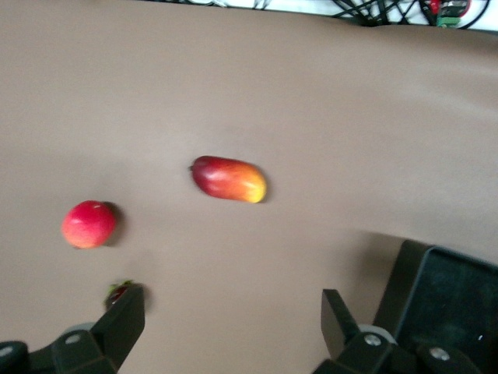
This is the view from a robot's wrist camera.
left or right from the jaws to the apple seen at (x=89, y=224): left
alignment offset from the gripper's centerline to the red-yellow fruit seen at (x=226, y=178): left: 2.8 centimeters, then up: 5.4 centimeters
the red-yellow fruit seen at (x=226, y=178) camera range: 44.8 centimeters
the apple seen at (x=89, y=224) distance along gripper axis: 31.2 centimeters
